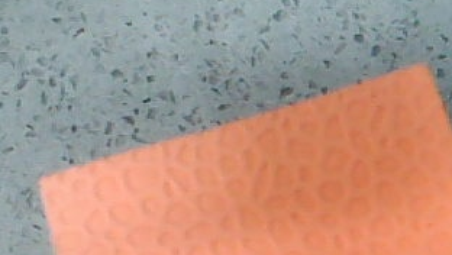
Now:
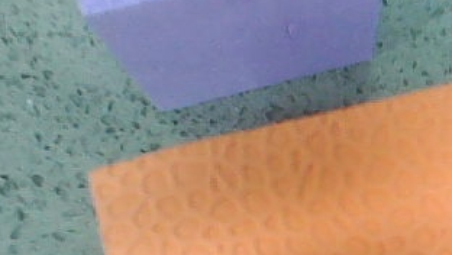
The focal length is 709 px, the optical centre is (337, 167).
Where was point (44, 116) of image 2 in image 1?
out of view
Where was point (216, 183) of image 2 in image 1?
moved
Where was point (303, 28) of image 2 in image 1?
out of view
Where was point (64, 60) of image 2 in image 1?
out of view
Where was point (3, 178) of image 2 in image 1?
out of view
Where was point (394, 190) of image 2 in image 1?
moved
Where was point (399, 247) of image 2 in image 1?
moved
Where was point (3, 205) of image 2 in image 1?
out of view
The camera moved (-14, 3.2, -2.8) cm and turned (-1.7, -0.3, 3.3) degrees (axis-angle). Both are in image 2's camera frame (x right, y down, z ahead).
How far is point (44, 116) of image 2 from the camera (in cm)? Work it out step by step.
Same point in image 1: out of view, so can't triangulate
Depth: about 19.1 cm
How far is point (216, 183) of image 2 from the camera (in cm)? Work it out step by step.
Same point in image 1: it moved, so can't triangulate
Depth: about 9.8 cm
